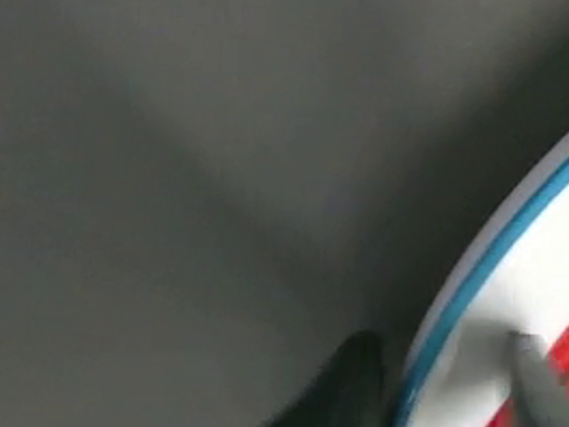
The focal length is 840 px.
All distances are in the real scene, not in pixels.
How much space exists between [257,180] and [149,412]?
0.167 feet

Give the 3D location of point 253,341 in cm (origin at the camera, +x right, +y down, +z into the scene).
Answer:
(-0.5, 2.2, 15.0)

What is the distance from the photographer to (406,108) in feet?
0.422

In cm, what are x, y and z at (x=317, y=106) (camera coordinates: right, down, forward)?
(0.5, -1.6, 12.8)

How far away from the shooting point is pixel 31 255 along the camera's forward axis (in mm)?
139

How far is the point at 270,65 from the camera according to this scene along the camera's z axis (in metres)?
0.124

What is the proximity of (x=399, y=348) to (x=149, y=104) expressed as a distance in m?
0.062

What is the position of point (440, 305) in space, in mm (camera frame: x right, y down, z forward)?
(24, 14, 126)

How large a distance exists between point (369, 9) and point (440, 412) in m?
0.068

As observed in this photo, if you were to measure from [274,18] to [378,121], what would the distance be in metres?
0.022

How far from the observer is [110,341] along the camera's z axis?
0.485 ft

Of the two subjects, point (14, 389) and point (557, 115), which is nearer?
point (557, 115)

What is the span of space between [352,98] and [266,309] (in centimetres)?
4.1

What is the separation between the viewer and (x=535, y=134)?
13.2 cm

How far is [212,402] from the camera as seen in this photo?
0.512 ft

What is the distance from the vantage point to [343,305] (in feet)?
0.481

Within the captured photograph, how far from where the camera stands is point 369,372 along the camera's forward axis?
4.94 inches

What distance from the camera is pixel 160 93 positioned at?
12.6 centimetres

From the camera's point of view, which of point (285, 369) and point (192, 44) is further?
point (285, 369)

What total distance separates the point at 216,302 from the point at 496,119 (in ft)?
0.182

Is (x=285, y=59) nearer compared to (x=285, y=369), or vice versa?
(x=285, y=59)
